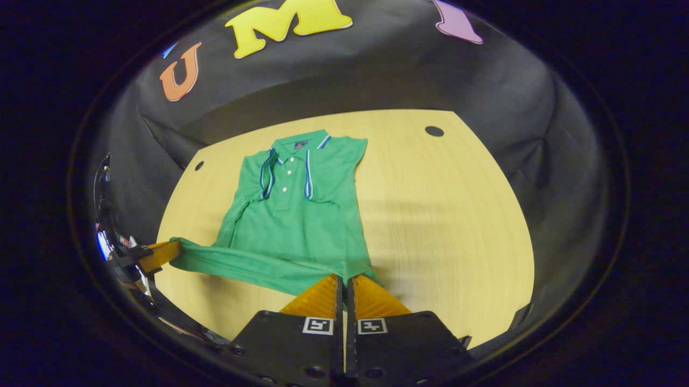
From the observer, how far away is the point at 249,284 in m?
0.227

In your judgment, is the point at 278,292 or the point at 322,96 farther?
the point at 322,96

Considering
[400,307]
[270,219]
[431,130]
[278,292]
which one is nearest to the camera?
[400,307]

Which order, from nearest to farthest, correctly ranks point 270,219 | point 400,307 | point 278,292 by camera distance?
point 400,307 < point 278,292 < point 270,219

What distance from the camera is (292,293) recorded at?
0.207 meters

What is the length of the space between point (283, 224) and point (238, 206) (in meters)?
0.132

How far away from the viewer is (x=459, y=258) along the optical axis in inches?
8.27

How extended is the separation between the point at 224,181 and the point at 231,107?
0.300 metres

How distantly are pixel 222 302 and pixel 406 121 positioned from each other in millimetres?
674

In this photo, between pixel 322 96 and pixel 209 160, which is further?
pixel 209 160

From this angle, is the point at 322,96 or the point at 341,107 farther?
the point at 341,107

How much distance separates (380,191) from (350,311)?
0.250 m

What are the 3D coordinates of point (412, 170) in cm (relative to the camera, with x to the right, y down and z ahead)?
(13.4, -6.3, 32.4)

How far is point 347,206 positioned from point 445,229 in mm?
172

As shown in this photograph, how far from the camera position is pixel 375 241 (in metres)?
0.253

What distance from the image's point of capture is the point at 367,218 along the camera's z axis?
0.912ft

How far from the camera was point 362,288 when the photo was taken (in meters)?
0.110

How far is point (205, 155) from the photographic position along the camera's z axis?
52.5cm

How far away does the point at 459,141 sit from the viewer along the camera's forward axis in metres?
0.357

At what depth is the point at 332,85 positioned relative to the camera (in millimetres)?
384

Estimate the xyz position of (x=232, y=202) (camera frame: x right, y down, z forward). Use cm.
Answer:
(-25.6, 1.2, 32.9)

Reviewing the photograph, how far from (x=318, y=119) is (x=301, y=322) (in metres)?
0.565

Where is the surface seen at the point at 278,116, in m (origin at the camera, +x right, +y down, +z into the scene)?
(-0.226, -0.312, 0.486)
